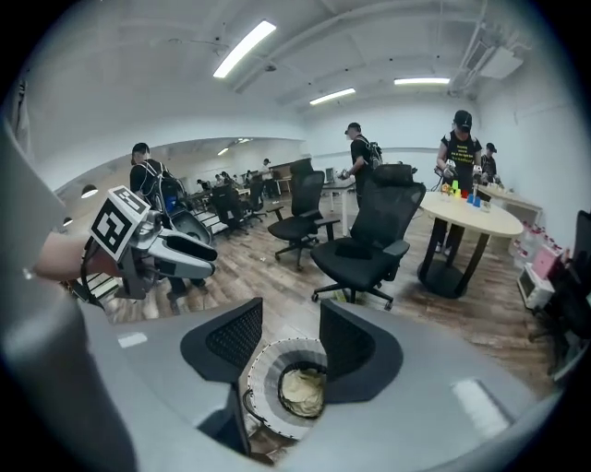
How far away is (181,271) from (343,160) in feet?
16.534

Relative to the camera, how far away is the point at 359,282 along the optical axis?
2.153ft

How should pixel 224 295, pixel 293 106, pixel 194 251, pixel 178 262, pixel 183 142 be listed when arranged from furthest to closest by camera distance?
pixel 293 106, pixel 183 142, pixel 224 295, pixel 194 251, pixel 178 262

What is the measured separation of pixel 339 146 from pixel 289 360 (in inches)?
201.52

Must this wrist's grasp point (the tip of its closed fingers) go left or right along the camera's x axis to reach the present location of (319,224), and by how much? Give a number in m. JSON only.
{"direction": "right", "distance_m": 0.193}

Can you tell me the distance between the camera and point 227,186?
202.9 cm

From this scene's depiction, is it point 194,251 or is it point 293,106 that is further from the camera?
point 293,106

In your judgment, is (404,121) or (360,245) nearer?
(360,245)

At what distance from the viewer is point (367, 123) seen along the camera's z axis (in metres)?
3.159

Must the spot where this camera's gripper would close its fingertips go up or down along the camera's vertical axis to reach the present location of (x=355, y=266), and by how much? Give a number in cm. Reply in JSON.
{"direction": "down", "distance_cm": 15.1}

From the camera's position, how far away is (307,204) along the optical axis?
1.555 meters

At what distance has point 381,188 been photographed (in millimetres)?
984

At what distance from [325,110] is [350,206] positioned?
10.951 ft

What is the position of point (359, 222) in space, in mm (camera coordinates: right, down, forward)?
(554, -84, 1114)

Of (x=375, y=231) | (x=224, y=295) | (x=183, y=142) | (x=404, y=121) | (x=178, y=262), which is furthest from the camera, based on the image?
(x=404, y=121)

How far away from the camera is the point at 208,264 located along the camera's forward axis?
186 millimetres

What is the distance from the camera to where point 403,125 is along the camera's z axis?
262.5 cm

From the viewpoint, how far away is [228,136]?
101.73 inches

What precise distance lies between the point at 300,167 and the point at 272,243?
1.191 meters

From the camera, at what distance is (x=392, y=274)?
702mm

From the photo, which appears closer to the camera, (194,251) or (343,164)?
(194,251)

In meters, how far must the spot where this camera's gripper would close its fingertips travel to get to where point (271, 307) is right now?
1.183

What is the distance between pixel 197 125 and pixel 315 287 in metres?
3.454

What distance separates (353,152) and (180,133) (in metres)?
3.005

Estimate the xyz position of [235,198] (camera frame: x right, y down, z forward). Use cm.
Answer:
(-100.8, -57.6, 222.8)

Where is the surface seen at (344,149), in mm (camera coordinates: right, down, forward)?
(1632, -2676, 3966)

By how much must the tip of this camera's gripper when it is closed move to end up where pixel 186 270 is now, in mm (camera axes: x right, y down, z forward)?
(-143, 1, 57)
